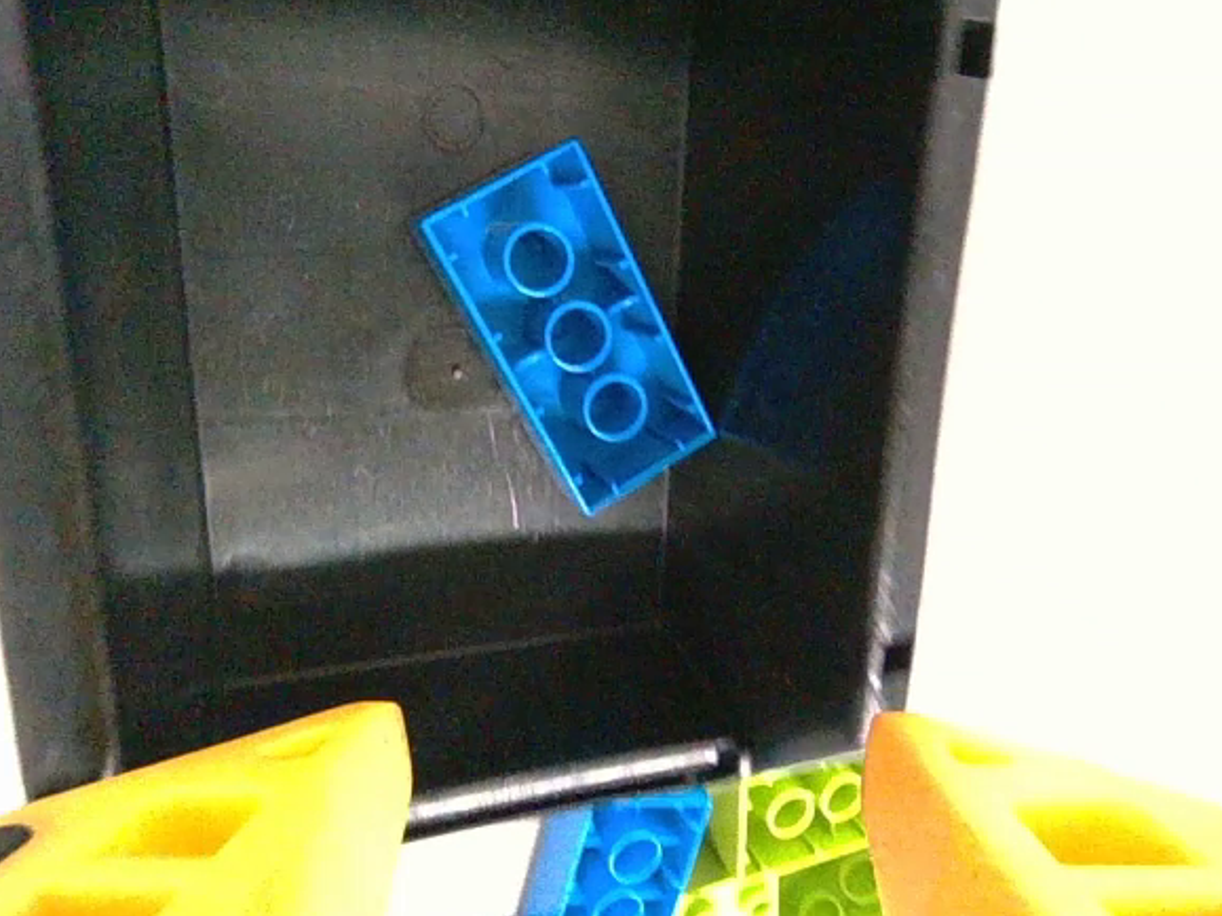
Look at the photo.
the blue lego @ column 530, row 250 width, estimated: 3.2 cm
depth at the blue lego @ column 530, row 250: 15.5 cm
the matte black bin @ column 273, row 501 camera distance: 16.5 cm
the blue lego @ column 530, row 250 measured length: 6.4 cm
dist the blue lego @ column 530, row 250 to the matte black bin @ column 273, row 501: 7.2 cm
